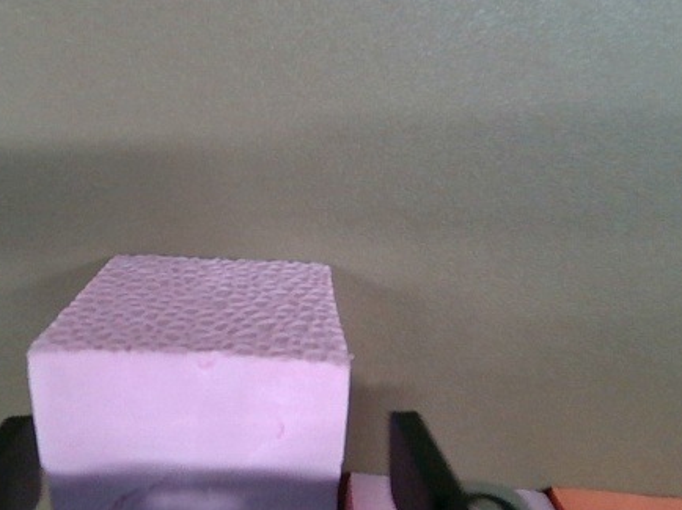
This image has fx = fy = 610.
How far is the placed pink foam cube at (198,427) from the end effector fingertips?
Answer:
2.1 inches
